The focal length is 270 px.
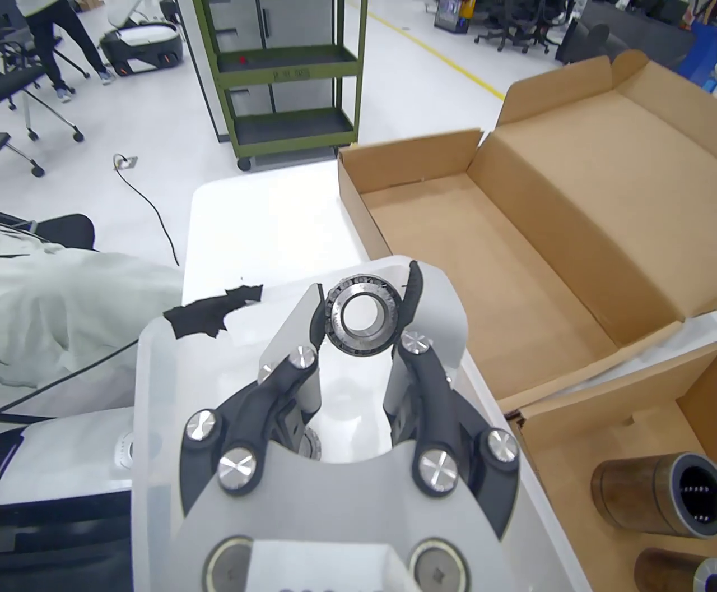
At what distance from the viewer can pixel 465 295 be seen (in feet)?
0.930

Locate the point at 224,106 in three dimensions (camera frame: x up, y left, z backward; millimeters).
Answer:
(765, 536, -1119)

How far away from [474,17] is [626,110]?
365.8cm

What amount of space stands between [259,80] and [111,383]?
1.184m

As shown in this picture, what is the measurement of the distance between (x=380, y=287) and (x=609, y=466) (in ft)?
0.788

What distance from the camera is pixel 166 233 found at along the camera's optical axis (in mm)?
1139

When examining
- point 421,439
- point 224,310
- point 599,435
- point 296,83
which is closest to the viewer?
point 421,439

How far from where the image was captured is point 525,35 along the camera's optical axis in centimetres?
242.1

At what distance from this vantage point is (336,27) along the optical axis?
1173 mm

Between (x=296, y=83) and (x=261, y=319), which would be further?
(x=296, y=83)

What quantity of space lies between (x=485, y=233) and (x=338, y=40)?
1.412m

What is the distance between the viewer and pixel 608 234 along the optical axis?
244 millimetres

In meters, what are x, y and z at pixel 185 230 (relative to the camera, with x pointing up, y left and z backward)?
(0.234, 0.711, -1.147)

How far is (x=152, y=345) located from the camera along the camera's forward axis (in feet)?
0.548

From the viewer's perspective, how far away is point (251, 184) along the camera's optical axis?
399 mm

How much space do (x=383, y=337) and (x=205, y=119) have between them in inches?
84.15

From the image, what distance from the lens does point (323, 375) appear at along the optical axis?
24.6 centimetres

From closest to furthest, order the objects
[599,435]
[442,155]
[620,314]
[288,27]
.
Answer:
[599,435] → [620,314] → [442,155] → [288,27]

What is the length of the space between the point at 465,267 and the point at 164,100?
8.285ft

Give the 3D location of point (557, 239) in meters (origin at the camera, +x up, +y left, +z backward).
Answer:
(0.051, -0.233, -0.288)

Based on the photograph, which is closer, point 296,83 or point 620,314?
point 620,314

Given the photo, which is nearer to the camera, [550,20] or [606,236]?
[606,236]

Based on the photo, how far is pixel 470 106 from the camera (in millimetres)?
1745
